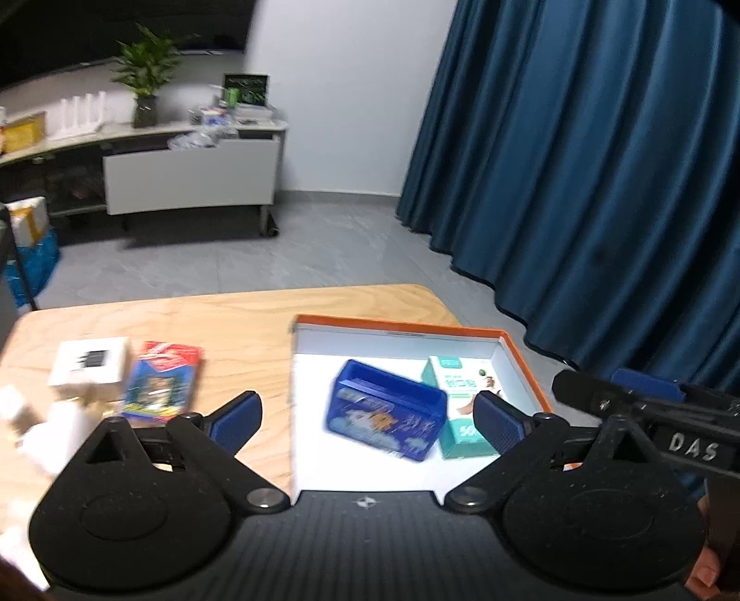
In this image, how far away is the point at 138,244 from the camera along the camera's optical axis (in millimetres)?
1056

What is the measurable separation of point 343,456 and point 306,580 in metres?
0.221

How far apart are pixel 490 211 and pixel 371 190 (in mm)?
718

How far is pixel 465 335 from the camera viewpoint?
0.337 meters

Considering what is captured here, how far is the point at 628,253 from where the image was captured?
0.739 meters

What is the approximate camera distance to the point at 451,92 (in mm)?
1200

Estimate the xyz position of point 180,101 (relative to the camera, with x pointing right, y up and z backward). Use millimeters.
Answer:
(-771, 892, -1054)

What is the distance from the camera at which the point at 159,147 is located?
2.860 ft

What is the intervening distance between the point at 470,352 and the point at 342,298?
16.4 cm

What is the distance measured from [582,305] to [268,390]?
0.958 m

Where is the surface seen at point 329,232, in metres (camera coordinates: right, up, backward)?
(-0.162, 0.361, -1.410)

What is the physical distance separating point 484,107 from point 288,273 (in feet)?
3.206

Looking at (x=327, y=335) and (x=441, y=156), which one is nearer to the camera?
(x=327, y=335)

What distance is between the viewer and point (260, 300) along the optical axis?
38.1cm

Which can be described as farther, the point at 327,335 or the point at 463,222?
the point at 463,222

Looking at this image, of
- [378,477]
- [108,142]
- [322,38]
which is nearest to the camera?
[378,477]

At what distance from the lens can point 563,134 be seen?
857 millimetres

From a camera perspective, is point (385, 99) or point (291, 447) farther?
point (385, 99)

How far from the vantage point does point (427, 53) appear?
123.3cm

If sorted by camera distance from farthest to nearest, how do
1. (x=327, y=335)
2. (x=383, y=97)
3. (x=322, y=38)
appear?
(x=383, y=97) > (x=322, y=38) > (x=327, y=335)

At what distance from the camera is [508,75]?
99.5 centimetres

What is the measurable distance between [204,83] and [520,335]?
1568mm

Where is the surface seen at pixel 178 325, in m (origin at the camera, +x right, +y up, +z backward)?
(-0.198, -0.007, -0.322)
